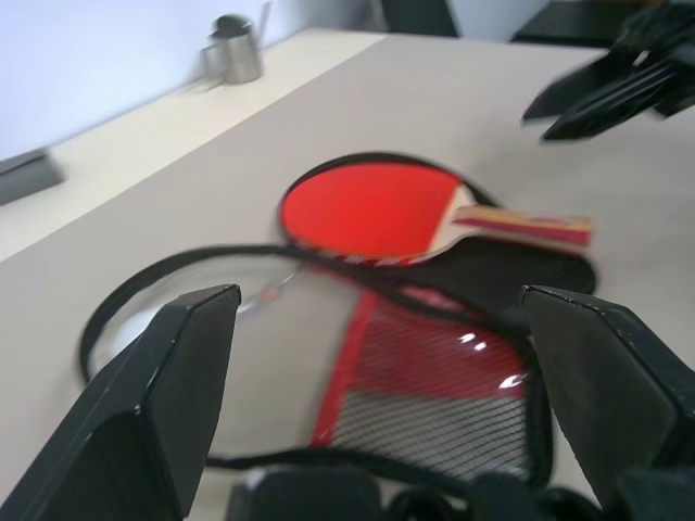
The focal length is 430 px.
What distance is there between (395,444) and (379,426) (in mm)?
13

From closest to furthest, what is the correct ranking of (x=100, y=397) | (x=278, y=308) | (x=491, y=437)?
(x=100, y=397)
(x=491, y=437)
(x=278, y=308)

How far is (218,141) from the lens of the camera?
53.8 cm

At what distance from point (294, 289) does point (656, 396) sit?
0.888 feet

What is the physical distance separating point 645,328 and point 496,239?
10.39 inches

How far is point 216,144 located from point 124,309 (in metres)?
0.290

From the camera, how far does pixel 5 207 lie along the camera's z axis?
484 millimetres

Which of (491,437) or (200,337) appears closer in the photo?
(200,337)

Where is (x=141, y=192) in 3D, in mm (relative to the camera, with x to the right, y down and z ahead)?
(-226, -78, 463)

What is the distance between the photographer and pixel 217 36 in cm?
66.4

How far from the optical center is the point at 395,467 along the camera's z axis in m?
0.198

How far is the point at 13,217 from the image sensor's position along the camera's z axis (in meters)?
0.462

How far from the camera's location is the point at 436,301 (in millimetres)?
281

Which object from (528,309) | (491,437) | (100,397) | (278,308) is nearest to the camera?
(100,397)

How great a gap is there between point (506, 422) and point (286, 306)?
0.162 metres

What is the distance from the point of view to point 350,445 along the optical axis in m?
0.219

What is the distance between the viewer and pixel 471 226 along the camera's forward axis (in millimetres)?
331

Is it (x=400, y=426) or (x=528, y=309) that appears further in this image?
(x=400, y=426)

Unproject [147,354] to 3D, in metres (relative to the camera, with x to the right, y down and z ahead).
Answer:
(-0.031, 0.014, 0.066)

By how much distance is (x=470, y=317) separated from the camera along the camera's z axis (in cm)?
26.7

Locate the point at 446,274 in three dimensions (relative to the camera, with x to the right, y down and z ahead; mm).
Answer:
(70, 8, 302)
